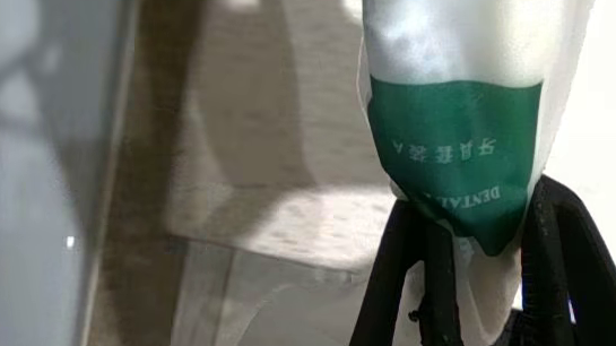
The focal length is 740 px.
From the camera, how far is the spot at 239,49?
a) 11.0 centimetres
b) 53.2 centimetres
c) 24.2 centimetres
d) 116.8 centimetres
c
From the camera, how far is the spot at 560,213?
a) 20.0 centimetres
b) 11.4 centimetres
b
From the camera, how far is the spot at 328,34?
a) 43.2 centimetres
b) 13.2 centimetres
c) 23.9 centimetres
c
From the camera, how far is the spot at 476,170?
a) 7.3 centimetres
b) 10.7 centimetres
b
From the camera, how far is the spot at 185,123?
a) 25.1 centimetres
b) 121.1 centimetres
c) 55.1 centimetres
a
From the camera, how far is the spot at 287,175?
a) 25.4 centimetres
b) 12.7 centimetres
a
